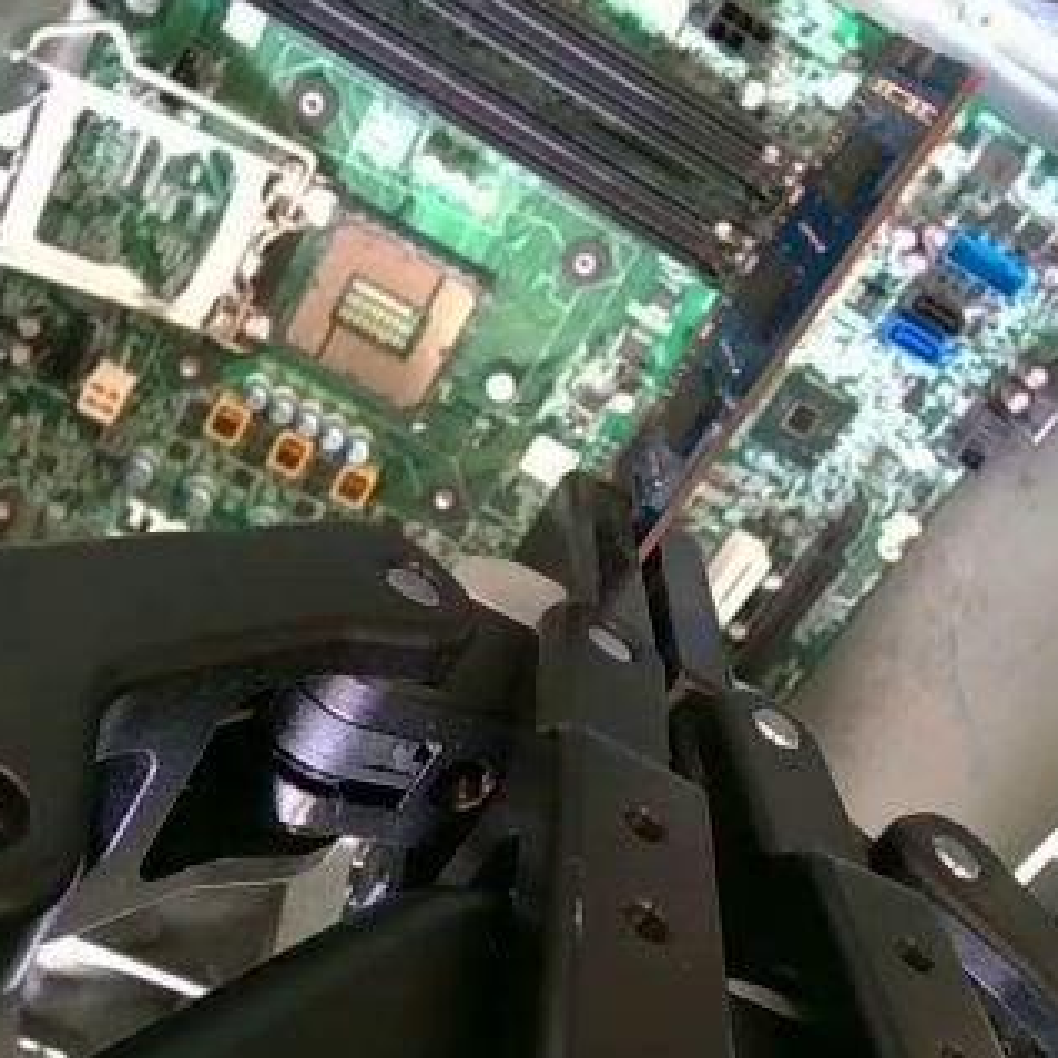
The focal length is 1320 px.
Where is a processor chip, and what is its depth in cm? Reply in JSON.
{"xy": [380, 314], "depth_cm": 33.6}
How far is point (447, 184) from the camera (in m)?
0.317
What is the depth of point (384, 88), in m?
0.309
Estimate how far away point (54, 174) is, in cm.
31.6
